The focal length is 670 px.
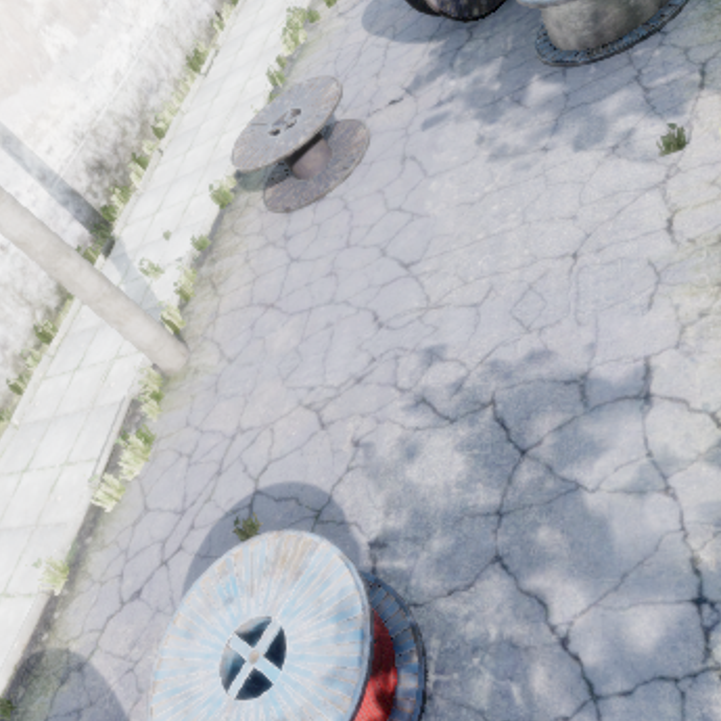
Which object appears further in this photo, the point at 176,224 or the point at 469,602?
the point at 176,224

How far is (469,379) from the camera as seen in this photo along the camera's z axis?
670cm

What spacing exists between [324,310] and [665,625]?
5.58 metres

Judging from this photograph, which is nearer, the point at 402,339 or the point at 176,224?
the point at 402,339

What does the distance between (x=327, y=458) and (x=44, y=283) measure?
29.3 ft

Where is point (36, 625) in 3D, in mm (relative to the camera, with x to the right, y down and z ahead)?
(-3946, 3250, 7905)

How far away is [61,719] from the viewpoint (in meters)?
6.75

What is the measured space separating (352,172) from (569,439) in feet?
20.8

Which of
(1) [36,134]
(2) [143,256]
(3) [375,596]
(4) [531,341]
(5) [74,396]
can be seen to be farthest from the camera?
(1) [36,134]

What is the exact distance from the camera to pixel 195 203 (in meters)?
13.1

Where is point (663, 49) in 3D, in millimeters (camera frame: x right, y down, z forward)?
(3619, -3677, 8325)

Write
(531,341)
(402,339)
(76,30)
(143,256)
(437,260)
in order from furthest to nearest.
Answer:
(76,30) > (143,256) > (437,260) > (402,339) > (531,341)

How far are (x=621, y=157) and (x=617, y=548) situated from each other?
4.57 metres

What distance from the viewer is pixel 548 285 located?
6926 millimetres

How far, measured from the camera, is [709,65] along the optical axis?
25.3ft

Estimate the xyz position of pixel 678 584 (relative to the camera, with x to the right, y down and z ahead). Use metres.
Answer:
(2.21, 1.56, 4.52)

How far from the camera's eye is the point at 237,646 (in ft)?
16.6

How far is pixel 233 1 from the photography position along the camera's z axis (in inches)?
790

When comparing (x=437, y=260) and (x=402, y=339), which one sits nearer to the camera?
(x=402, y=339)

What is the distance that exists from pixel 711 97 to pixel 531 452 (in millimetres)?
4512

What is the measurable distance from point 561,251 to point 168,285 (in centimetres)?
703

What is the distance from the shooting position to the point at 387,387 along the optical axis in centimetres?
725

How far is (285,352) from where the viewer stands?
340 inches
